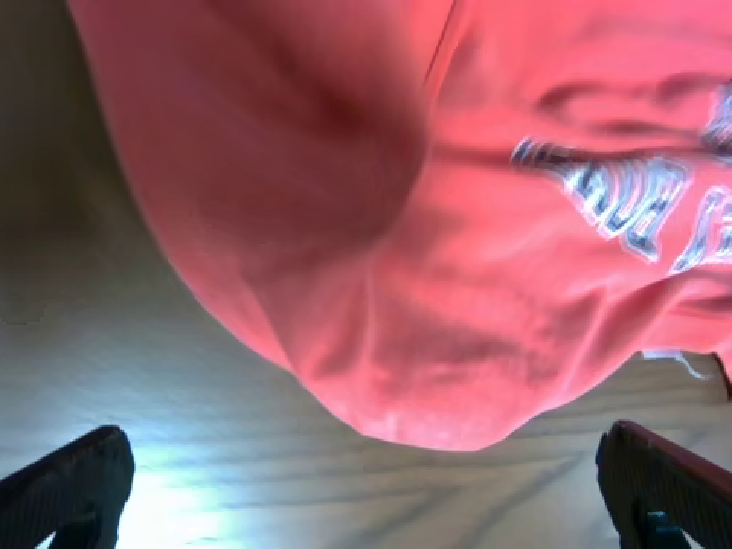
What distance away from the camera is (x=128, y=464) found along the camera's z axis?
0.096 m

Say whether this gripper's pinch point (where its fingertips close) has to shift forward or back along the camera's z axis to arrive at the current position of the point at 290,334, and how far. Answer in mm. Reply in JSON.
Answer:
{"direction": "forward", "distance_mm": 75}

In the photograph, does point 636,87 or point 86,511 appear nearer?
point 86,511

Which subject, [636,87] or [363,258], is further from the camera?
[636,87]

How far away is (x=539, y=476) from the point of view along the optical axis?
23.8 centimetres

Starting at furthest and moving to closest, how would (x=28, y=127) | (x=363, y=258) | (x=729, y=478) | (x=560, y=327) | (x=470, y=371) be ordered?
(x=560, y=327)
(x=470, y=371)
(x=363, y=258)
(x=28, y=127)
(x=729, y=478)

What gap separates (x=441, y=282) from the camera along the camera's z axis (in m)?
0.197

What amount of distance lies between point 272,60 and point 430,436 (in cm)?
15.1

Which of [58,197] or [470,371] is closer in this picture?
[58,197]

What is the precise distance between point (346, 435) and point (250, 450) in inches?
1.45

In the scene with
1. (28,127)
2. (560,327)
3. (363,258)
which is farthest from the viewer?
(560,327)

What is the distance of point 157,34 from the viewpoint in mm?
147

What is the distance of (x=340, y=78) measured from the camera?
0.174 metres

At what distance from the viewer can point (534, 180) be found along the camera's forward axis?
0.663 feet

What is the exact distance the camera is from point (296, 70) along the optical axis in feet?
0.548

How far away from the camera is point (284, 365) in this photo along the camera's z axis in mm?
172

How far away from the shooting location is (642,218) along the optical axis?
0.734 ft

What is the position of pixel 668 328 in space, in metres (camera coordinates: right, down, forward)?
(0.166, 0.030, 0.270)

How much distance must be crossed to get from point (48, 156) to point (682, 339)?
308 millimetres

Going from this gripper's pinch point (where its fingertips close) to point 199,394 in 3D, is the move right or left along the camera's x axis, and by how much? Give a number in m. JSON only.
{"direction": "left", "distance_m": 0.053}

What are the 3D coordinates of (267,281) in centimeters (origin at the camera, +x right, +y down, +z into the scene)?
(-3.3, 0.2, 16.8)

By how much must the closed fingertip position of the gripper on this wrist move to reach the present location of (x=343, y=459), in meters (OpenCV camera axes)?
(-0.007, 0.036, 0.092)

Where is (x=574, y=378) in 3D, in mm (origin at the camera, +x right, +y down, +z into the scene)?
(98, 49, 232)

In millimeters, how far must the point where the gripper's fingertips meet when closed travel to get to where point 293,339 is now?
80

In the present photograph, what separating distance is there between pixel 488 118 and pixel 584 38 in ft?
0.223

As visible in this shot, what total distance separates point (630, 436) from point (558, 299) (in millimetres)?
145

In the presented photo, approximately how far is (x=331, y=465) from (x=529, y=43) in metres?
0.191
